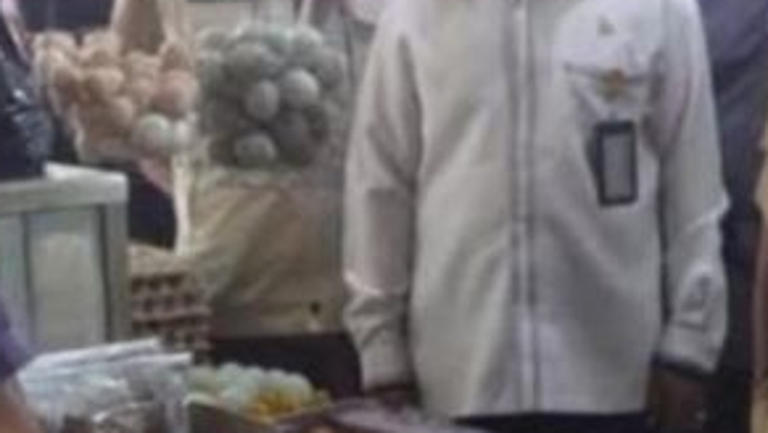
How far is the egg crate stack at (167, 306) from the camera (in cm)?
315.6
